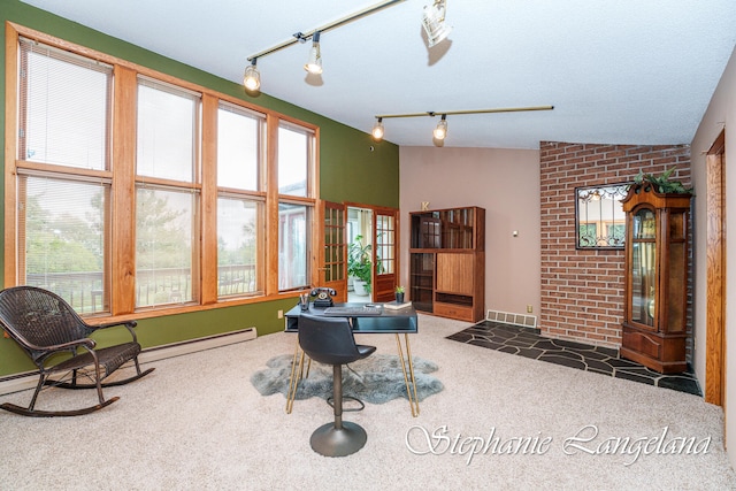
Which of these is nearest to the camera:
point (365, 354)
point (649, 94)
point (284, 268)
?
point (365, 354)

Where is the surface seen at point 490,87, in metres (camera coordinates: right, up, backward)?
(1.16, 1.50, -3.23)

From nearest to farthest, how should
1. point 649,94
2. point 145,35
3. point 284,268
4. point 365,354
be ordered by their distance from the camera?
1. point 365,354
2. point 649,94
3. point 145,35
4. point 284,268

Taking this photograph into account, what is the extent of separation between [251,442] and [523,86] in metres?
3.57

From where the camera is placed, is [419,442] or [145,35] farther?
[145,35]

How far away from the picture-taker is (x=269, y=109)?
462 centimetres

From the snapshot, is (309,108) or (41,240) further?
(309,108)

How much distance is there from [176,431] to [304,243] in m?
3.25

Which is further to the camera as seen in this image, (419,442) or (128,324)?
(128,324)

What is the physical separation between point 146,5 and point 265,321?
3.56m

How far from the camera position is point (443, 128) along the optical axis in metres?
3.57

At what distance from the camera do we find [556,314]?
4672 millimetres

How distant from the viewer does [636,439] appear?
7.30 ft

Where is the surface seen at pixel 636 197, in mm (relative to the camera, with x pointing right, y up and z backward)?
(2865, 515, -3623)

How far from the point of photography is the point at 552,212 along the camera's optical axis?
4.72m

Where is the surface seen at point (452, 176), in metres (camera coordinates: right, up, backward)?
(1.54, 1.26, -6.20)

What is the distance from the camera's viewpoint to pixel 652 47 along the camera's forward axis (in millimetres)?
2180

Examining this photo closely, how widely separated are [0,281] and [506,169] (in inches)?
244

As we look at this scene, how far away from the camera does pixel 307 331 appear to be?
2.00m

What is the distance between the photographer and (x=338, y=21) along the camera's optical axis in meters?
2.60

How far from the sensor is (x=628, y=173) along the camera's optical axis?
4.12 metres

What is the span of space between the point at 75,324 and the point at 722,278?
5.30m

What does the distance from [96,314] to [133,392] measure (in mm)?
1043
